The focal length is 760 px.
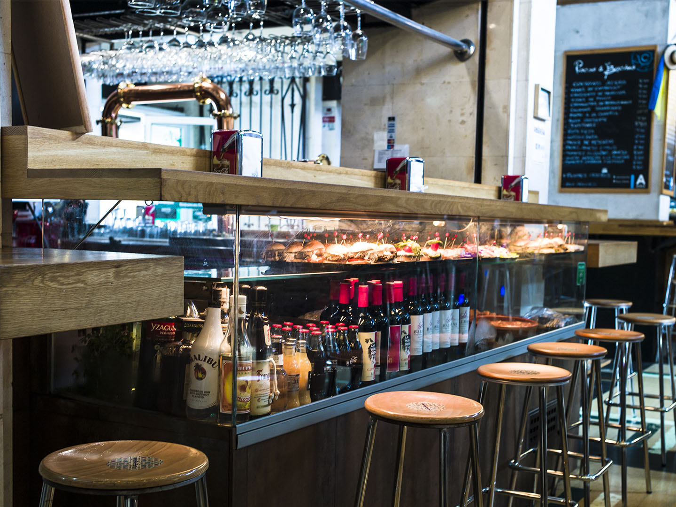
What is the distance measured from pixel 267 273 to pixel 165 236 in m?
0.49

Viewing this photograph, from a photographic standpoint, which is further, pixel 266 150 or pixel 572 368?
pixel 266 150

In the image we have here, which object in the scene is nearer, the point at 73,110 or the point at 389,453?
the point at 73,110

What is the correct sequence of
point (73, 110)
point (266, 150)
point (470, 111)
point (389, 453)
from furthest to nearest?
1. point (266, 150)
2. point (470, 111)
3. point (389, 453)
4. point (73, 110)

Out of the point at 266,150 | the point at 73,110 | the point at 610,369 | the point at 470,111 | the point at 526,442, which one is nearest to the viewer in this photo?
the point at 73,110

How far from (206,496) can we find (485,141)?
3568 millimetres

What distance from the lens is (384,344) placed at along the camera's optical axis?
252cm

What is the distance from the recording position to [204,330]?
74.1 inches

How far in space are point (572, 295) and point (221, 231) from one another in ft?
8.98

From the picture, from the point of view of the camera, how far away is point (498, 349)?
3.19 metres

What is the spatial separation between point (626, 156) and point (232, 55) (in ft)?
13.8

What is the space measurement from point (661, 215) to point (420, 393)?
18.4ft

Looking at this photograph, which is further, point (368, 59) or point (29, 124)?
point (368, 59)

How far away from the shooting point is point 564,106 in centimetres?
729

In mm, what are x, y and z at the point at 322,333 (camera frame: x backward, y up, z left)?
(-2255, -236, 45)

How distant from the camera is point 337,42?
151 inches

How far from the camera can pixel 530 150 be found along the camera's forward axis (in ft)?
15.9

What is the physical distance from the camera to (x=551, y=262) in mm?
3752

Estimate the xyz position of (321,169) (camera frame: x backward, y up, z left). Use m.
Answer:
(-2.96, 0.33, 0.06)

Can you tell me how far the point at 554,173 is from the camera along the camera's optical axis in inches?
290

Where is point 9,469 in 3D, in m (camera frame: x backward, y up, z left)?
(-1.86, -0.52, 0.79)

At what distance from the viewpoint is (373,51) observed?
492cm

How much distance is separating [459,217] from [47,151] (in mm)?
1499
